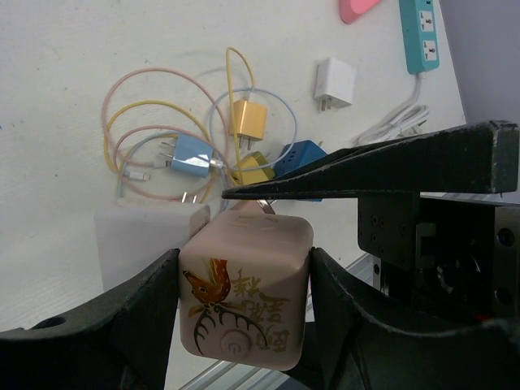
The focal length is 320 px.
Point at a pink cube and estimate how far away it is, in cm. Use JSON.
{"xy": [244, 284], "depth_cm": 12.9}
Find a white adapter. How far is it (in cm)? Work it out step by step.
Pixel: (335, 81)
Edges: (332, 107), (336, 59)
Size in the image = sqrt((336 - 332)**2 + (107 - 59)**2) = 48 px
Actual size ~ 6.7 cm
Depth = focal length * actual size / size in the image = 320 * 6.7 / 48 = 44.7 cm
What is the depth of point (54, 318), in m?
0.073
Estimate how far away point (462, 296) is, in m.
0.132
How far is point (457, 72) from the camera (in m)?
0.685
